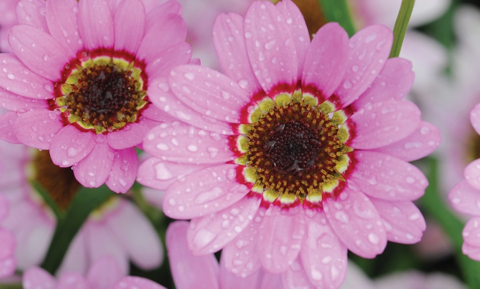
Now find how far the orange-brown flower center in background at 54,180 is from the spot at pixel 149,240. -> It's about 2.4 centimeters.
Is it the pink petal at 187,144 or the orange-brown flower center in background at 54,180 that's closer to the camera? -> The pink petal is nearer the lens.
What's the depth to the yellow ring of florets at 294,181? -> It's about 12.8 centimeters away.
Judging by depth only, is the spot at pixel 444,58 nearer to the viewer than the green leaf at 73,223? Yes or no? -> no
Distance of the yellow ring of florets at 294,181 relative to the green leaf at 73,223? -> I'd say 3.4 centimeters.
Determine whether the spot at pixel 149,240 is located at a distance greater than 23 centimeters from the camera. Yes or no? -> no
Not the pixel distance, the real one: how far is the pink petal at 187,144 from the spot at pixel 388,138? -> My estimate is 2.6 centimeters.
How far off is the spot at pixel 273,240 from whoever took this picture? -> Estimated at 11.6 centimeters.
